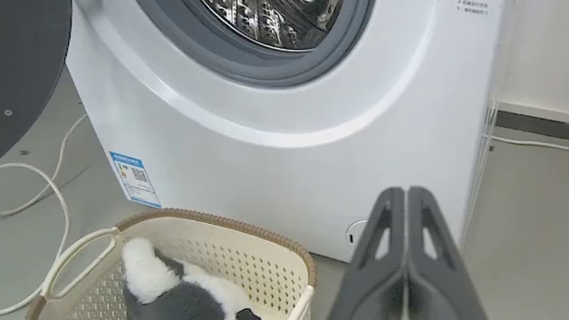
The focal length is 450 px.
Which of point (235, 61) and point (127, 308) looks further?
point (127, 308)

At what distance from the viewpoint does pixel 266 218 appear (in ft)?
2.383

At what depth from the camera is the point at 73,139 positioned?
1.164 metres

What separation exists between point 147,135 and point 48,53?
175 millimetres

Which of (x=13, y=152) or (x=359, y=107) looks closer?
(x=359, y=107)

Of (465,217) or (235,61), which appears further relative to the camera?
(235,61)

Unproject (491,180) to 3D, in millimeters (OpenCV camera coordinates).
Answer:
(420, 40, 854)

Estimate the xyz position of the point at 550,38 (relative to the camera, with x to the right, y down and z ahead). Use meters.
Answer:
(0.541, -0.257, 0.831)

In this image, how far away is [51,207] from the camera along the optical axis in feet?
3.174

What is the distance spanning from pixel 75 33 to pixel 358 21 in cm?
41.8

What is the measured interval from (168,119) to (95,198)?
0.361 meters

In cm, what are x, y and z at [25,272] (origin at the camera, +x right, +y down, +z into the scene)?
(-41.6, 18.5, 83.6)

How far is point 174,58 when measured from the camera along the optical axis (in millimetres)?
649

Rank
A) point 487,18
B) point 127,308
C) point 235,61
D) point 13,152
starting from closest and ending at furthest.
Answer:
point 487,18 → point 235,61 → point 127,308 → point 13,152

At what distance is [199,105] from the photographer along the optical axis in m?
0.673

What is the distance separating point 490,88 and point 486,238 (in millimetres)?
411

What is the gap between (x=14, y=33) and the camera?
58.5 cm

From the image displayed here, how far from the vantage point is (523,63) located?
88.7 cm

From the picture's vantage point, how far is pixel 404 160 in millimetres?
524

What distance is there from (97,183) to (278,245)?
54.7 cm

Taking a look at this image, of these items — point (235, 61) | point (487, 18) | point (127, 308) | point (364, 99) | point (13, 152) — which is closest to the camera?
point (487, 18)

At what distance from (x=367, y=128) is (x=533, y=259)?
416 millimetres

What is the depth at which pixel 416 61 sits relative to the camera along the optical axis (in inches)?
17.84
